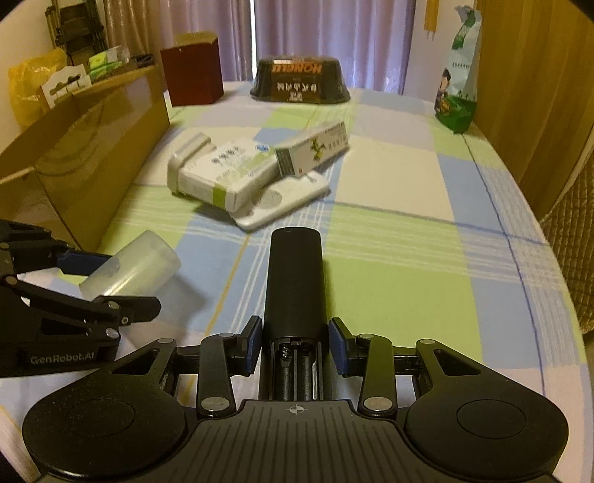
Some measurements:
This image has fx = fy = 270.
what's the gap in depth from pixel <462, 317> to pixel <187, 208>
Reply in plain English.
8.9 cm behind.

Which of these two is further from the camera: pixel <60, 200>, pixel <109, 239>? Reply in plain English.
The more distant is pixel <109, 239>.

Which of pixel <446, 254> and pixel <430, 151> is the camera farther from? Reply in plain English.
The farther one is pixel <430, 151>.

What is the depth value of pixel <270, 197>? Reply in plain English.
Depth: 28.6 cm.

